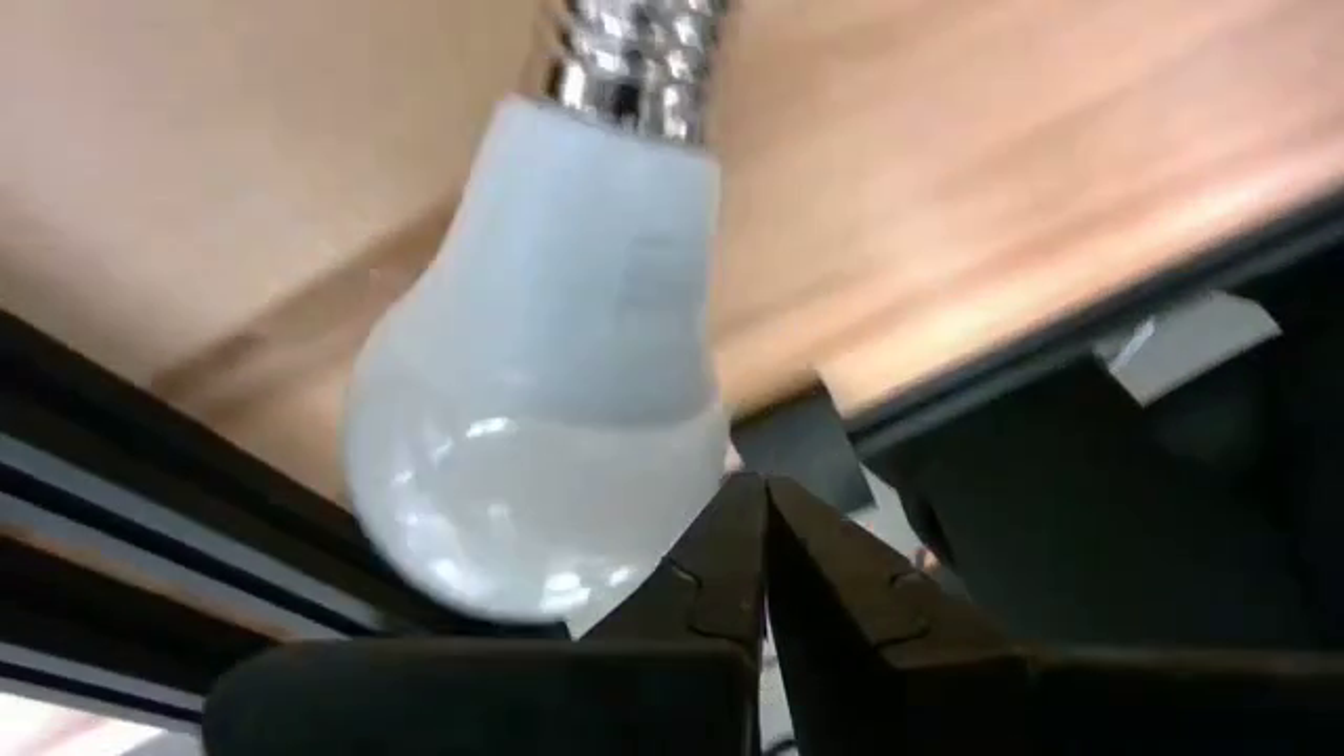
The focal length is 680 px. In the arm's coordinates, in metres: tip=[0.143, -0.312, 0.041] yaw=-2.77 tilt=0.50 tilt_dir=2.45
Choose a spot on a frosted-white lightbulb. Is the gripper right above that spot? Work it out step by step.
Frosted-white lightbulb: at (551, 400)
Where the gripper would land: (665, 315)
Offset right in the image ≈ -0.027 m
Offset up in the image ≈ 0.011 m, after correcting for the viewing angle (in raw pixels, the point is below the landing spot)
Image right, in the arm's axes = (cos(yaw), sin(yaw)) = (cos(-2.77), sin(-2.77)) = (-0.932, -0.363)
Image up, in the arm's axes = (-sin(yaw), cos(yaw)) = (0.363, -0.932)
Move = offset right × image right + offset up × image up = -0.027 × (-0.932, -0.363) + 0.011 × (0.363, -0.932) = (0.029, 0.000) m
Target = tip + move = (0.143, -0.312) + (0.029, 0.000) = (0.172, -0.312) m
Distance to move = √(0.029² + 0.000²) = 0.029 m
Lined up (within 0.02 m)? 0.029 ≥ 0.02, so no
